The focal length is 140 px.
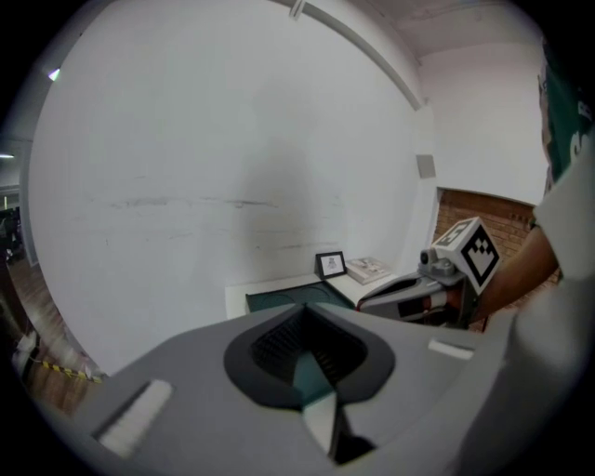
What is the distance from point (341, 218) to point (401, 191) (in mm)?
627

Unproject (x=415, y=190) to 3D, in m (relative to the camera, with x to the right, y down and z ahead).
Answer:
(1.000, -0.410, 0.975)

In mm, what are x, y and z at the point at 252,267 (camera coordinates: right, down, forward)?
(-160, 102, 463)

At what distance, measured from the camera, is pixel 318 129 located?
0.45m

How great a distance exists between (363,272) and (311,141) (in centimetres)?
57.9

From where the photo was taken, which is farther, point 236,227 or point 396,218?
point 396,218

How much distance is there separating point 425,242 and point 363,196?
2.933 ft

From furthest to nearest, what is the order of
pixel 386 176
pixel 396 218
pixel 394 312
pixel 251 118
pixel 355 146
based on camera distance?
1. pixel 396 218
2. pixel 386 176
3. pixel 355 146
4. pixel 251 118
5. pixel 394 312

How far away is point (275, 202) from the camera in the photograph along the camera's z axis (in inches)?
17.60

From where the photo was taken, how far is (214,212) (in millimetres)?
364

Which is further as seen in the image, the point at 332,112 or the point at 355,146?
the point at 355,146

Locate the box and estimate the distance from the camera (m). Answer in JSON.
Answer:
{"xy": [278, 300], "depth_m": 0.316}

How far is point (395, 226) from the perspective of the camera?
89.9cm

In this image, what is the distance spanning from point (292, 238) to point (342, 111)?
59.0cm

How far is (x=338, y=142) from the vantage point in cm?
50.3

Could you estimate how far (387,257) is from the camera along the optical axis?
0.94 m

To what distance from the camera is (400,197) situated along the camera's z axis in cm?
84.8

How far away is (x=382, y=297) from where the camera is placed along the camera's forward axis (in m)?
0.15
